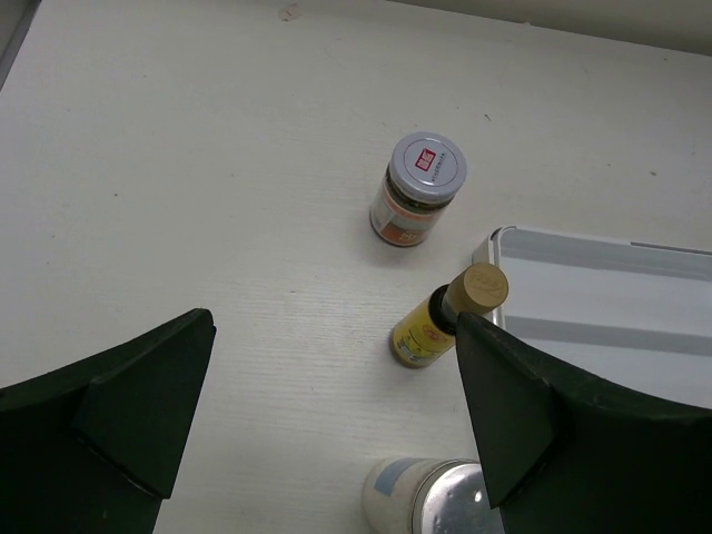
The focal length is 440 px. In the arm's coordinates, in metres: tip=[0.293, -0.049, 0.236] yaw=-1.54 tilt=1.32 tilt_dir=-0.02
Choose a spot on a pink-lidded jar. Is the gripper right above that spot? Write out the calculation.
Pink-lidded jar: pixel (426, 171)
Where the gripper would land: (294, 406)
Gap right in the image: about 0.089 m
Gap up in the image: about 0.166 m
Image right, in the arm's axes = (cos(yaw), sin(yaw)) = (cos(-1.54), sin(-1.54)) = (0.031, -1.000)
Image up, in the arm's axes = (-sin(yaw), cos(yaw)) = (1.000, 0.031)
Move = gap right * image right + gap up * image up = 0.089 * (0.031, -1.000) + 0.166 * (1.000, 0.031) = (0.169, -0.084) m
Goal = tip + move = (0.293, -0.049) + (0.169, -0.084) = (0.462, -0.133) m
Distance to move = sqrt(0.169^2 + (-0.084)^2) = 0.189 m
Lined up (within 0.02 m)? 0.189 >= 0.02, so no
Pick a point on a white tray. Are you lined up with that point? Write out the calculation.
White tray: pixel (619, 308)
Where the gripper would land: (294, 406)
Gap right in the image: about 0.308 m
Gap up in the image: about 0.096 m
Image right, in the arm's axes = (cos(yaw), sin(yaw)) = (cos(-1.54), sin(-1.54)) = (0.031, -1.000)
Image up, in the arm's axes = (-sin(yaw), cos(yaw)) = (1.000, 0.031)
Move = gap right * image right + gap up * image up = 0.308 * (0.031, -1.000) + 0.096 * (1.000, 0.031) = (0.106, -0.305) m
Goal = tip + move = (0.293, -0.049) + (0.106, -0.305) = (0.399, -0.354) m
Distance to move = sqrt(0.106^2 + (-0.305)^2) = 0.323 m
Lined up (within 0.02 m)? 0.323 >= 0.02, so no
